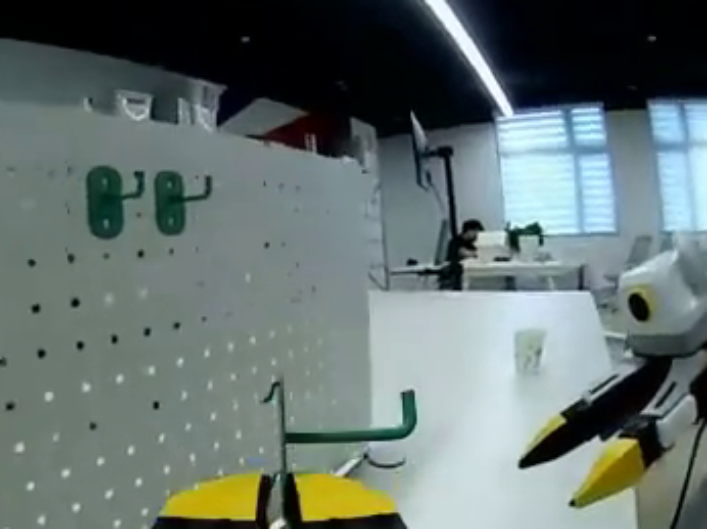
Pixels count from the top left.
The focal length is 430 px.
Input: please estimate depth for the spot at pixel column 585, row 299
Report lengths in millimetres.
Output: 1587 millimetres
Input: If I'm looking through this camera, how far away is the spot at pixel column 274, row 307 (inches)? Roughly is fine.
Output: 15 inches
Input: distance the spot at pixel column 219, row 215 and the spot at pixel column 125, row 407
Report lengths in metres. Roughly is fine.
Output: 0.16 metres
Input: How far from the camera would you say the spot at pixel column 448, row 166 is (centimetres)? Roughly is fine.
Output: 229 centimetres
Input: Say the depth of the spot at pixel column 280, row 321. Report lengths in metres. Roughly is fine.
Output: 0.38 metres
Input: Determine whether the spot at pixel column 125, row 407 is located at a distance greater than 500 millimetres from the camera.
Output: no
